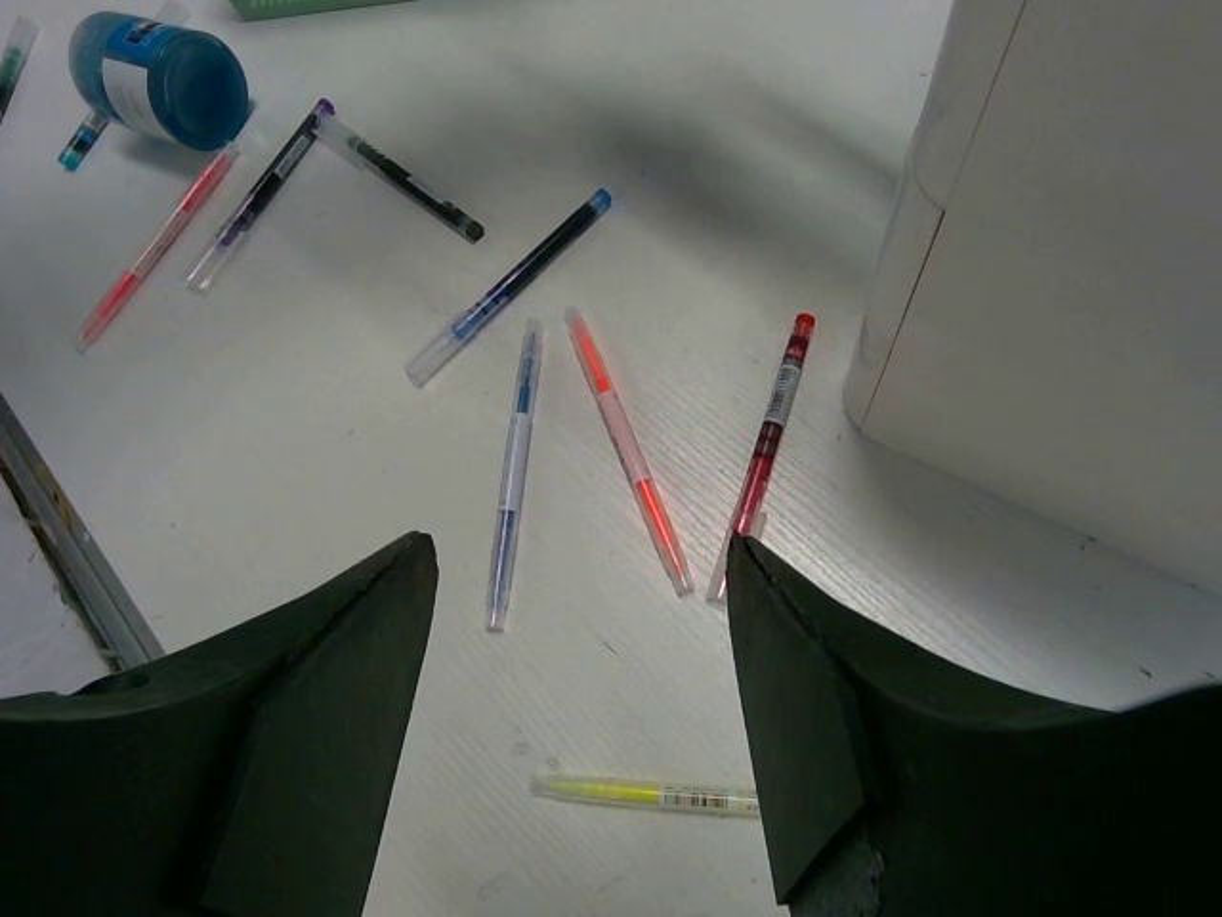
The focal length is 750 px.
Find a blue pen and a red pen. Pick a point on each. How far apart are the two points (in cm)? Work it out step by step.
Blue pen: at (531, 344), depth: about 37.8 cm
Red pen: at (749, 520), depth: about 32.6 cm
Difference in the image plane: about 13.1 cm
Depth difference = 37.8 - 32.6 = 5.2 cm
Distance = sqrt(difference in the image plane^2 + depth difference^2) = sqrt(13.1^2 + 5.2^2) = 14.1 cm
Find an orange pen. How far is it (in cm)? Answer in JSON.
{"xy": [655, 516], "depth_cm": 33.4}
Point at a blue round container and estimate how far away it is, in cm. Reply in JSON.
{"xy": [167, 81], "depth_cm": 41.6}
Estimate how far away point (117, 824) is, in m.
0.06
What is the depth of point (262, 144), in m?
0.46
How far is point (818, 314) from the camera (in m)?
0.36
